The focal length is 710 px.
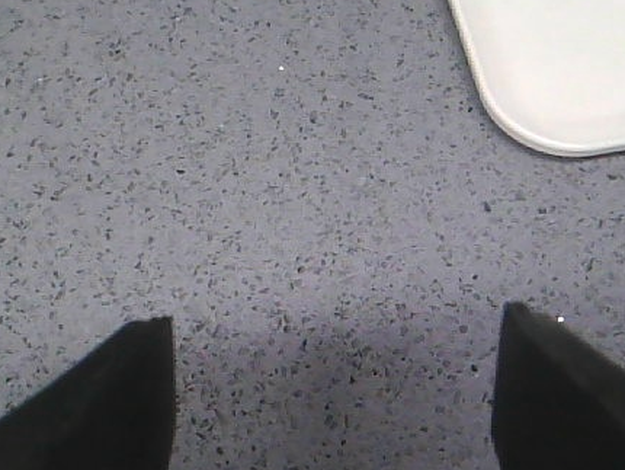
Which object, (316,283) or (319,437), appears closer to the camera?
(319,437)

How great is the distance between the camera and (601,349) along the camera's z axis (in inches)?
9.46

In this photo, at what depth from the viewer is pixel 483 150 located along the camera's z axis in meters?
0.27

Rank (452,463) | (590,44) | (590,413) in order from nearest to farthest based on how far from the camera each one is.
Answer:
(590,413), (452,463), (590,44)

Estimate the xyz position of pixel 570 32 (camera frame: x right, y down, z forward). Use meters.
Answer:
(0.107, -0.084, 0.291)

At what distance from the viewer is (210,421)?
0.765 feet

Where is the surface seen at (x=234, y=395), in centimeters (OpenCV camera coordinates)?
(-2.5, 5.2, 23.6)

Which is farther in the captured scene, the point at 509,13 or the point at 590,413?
the point at 509,13

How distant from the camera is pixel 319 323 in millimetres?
245

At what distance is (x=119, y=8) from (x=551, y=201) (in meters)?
0.19

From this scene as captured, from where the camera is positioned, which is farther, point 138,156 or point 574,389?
point 138,156

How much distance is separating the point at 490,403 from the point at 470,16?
15.8 centimetres

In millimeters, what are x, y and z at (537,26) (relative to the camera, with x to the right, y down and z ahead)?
(94, -87, 293)

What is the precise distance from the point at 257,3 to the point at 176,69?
0.05 m

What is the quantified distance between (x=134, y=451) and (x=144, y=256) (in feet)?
0.53

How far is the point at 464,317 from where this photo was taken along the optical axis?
0.804 feet

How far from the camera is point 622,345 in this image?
24.1cm

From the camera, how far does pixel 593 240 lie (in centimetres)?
25.6

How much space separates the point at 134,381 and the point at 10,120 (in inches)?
8.26

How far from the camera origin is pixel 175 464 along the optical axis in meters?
0.23

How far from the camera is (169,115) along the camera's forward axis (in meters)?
0.28

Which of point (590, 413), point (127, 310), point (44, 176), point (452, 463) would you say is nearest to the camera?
point (590, 413)

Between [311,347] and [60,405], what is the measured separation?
158 mm
